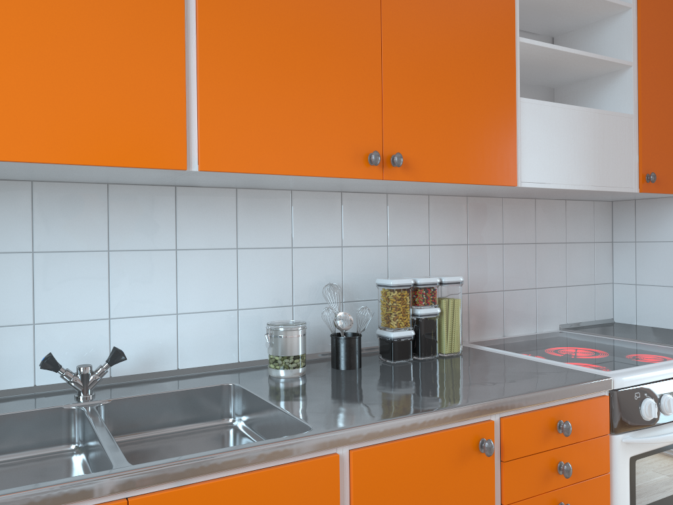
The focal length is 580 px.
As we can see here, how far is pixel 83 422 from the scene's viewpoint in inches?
54.1

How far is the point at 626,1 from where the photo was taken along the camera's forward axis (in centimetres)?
218

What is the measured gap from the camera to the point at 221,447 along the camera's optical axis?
1402 mm

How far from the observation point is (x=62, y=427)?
1.38 metres

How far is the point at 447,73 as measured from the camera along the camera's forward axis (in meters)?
1.71

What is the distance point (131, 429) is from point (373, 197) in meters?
1.07

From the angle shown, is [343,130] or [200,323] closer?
[343,130]

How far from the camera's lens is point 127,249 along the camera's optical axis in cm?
162

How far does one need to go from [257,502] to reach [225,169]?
73 centimetres

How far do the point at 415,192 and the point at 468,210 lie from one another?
316 millimetres

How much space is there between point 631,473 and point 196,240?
1402 mm

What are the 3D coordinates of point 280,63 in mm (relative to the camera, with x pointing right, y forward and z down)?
(-97, 1452, -455)

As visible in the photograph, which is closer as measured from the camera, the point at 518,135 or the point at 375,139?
the point at 375,139

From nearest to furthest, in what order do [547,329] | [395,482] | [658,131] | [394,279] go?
[395,482], [394,279], [658,131], [547,329]

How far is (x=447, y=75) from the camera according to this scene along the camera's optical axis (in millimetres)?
1714

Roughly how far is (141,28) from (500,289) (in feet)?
5.40

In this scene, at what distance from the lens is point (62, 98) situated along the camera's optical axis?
1.21 meters

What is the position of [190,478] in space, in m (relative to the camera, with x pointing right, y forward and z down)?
(-0.23, 1.02, 0.41)

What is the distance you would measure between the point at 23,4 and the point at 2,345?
823 mm

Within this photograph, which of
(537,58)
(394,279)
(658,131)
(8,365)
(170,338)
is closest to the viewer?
(8,365)

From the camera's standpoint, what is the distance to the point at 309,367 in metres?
1.77

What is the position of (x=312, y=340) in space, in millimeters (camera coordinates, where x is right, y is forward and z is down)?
(-21, 1903, 310)
